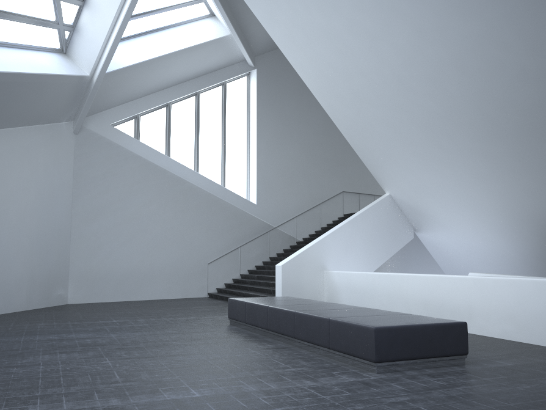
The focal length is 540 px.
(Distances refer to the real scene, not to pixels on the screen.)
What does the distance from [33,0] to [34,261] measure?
7.18m

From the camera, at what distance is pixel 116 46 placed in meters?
15.6

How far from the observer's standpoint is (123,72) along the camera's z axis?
57.7 ft

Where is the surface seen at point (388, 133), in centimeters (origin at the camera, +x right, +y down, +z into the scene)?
(320, -198, 1492)

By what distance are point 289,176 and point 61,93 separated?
10.8 metres

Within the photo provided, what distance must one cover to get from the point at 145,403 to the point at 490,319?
22.8 ft

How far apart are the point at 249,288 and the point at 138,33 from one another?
9.44 meters

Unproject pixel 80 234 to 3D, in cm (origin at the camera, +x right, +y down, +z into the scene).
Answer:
(-635, 97, 1795)

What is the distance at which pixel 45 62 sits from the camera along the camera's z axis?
14820mm

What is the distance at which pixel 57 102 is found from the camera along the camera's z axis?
16073 mm

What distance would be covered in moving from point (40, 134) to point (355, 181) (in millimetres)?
15200

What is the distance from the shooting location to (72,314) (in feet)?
46.1

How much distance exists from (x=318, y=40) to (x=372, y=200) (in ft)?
48.9

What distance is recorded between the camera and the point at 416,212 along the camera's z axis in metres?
18.6

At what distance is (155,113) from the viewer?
2067 centimetres

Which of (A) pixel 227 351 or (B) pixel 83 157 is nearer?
(A) pixel 227 351

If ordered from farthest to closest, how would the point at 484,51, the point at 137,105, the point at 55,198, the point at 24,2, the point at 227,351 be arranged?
the point at 137,105 > the point at 55,198 > the point at 24,2 > the point at 484,51 > the point at 227,351

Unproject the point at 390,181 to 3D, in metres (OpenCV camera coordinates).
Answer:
(3.89, -0.79, 17.88)

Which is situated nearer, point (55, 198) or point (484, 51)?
point (484, 51)

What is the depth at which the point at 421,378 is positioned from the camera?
6.45 meters

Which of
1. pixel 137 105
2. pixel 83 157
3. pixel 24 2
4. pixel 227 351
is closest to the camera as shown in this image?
pixel 227 351

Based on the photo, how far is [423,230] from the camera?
1955cm

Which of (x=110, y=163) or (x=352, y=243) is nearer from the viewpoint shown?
(x=352, y=243)
